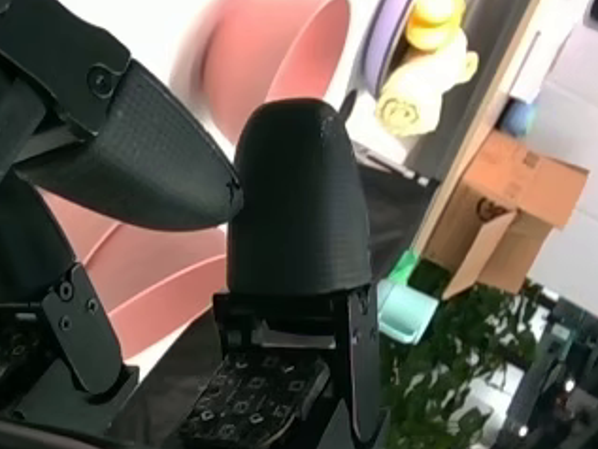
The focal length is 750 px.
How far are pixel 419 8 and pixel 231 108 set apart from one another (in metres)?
0.374

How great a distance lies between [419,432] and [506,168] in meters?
2.143

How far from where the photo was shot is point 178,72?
45.4 cm

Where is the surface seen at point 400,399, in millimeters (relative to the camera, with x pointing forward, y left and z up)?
(3842, -534, -917)

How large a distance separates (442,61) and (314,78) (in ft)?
1.071

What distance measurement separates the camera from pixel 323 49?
50.5cm

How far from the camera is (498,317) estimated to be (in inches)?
155.98

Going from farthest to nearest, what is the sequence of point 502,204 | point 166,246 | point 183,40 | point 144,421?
point 502,204 > point 144,421 > point 183,40 > point 166,246

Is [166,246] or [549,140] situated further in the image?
[549,140]

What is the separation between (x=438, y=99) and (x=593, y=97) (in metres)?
1.440

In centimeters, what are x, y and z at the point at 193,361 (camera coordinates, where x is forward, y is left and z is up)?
(93.4, 13.4, -17.4)

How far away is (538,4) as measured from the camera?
1763mm

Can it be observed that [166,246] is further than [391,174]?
No

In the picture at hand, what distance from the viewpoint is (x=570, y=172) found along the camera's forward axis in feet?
6.995

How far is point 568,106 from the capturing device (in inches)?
83.27

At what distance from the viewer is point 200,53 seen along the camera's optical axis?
18.45 inches

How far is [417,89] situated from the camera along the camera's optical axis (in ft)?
2.540

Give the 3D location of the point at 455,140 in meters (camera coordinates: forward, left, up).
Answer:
(1.851, -0.379, 0.199)

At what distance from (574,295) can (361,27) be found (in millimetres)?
2012

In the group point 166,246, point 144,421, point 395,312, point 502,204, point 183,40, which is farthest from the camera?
point 502,204

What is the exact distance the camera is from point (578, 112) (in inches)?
83.07

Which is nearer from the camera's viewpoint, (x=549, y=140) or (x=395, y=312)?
(x=395, y=312)

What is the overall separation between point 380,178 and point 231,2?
72.5cm
